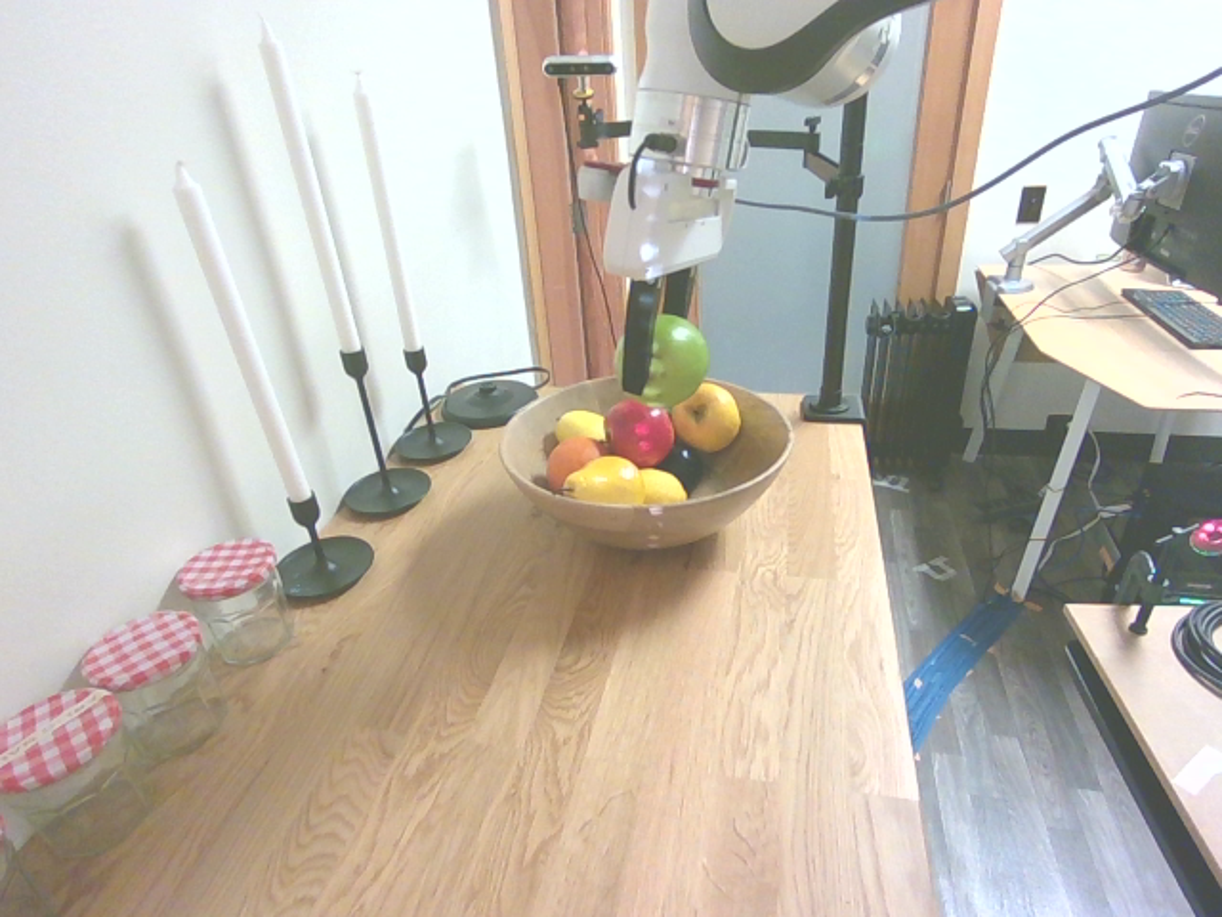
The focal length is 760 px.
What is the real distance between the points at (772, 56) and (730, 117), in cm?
12.8
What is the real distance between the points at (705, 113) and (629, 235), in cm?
11.0
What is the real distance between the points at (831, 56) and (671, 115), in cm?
13.6
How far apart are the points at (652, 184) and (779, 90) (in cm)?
10.4
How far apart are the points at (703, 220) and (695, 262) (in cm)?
4.4
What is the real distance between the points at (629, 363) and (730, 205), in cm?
18.2
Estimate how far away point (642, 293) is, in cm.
60.9
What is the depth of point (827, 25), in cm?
42.5
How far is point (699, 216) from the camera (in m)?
0.63
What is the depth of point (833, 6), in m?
0.42
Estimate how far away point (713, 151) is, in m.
0.57
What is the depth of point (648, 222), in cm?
53.8
